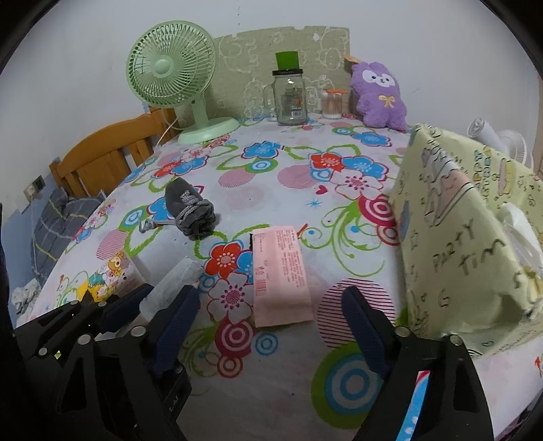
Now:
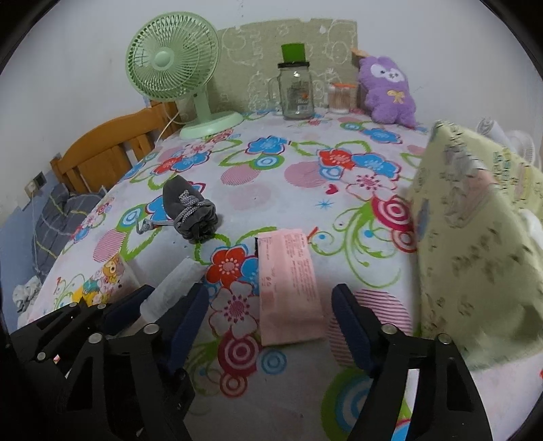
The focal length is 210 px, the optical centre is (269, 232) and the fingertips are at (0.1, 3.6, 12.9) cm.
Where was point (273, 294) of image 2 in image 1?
[265, 282]
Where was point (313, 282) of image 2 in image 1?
[302, 271]
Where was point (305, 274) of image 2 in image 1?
[295, 264]
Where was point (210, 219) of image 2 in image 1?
[209, 217]
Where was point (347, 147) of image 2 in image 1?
[337, 151]
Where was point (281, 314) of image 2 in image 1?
[273, 299]
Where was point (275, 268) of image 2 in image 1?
[267, 260]
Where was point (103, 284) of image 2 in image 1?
[108, 278]
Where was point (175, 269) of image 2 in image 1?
[174, 269]
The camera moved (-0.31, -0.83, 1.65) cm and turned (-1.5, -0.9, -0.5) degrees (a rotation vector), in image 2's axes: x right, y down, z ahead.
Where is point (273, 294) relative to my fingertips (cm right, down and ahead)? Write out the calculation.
Match in image 1: (265, 282)
Lens distortion: small
With the camera's turn undone = (265, 282) rotated by (1.5, 0.9, 0.5) degrees = (268, 276)
Shift in y = 276 − 294 = -18 px
Pixels from centre = 276 − 232 = 44 px
Depth = (focal length × move down − pixels from centre × move ahead) ÷ shift = (210 × (-0.83) − 44 × 1.65) ÷ (-18) = (-174.3 − 72.6) ÷ (-18) = -246.9 ÷ (-18) = 13.7 cm
Right of the camera ≈ 0.2 cm
Down from the camera ≈ 4.2 cm
Offset = (right, down, depth) − fingertips = (0.2, 4.2, 13.7) − (0.1, 3.6, 12.9) = (0.1, 0.6, 0.8) cm
If I closed now, would that point be between the fingertips? maybe
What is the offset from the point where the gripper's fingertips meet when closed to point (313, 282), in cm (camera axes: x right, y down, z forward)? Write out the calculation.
Match in image 1: (302, 271)
Lens distortion: too large to triangulate
Estimated depth ≈ 13.3 cm
Right of the camera ≈ 2.9 cm
Down from the camera ≈ 3.3 cm
Offset = (right, down, depth) − fingertips = (2.9, 3.3, 13.3) − (0.1, 3.6, 12.9) = (2.8, -0.3, 0.4) cm
If I closed now, would that point be between the fingertips? maybe
